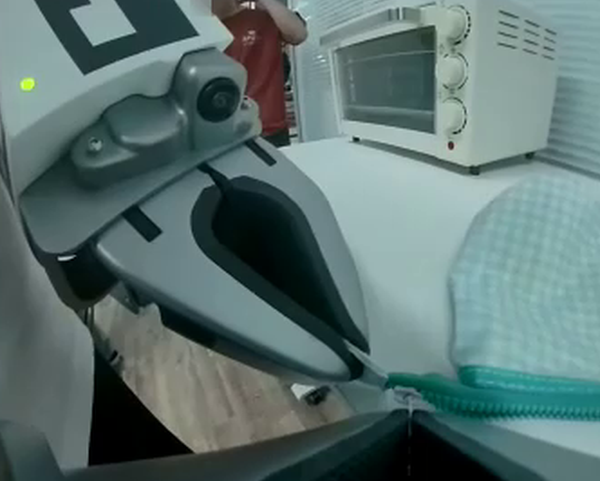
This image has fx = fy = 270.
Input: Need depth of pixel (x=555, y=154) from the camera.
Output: 39.7 cm.
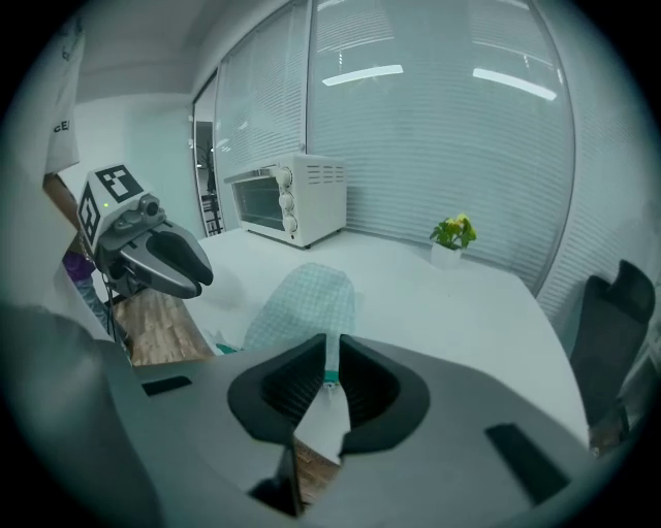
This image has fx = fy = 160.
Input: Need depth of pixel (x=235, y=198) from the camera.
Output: 57.8 cm.
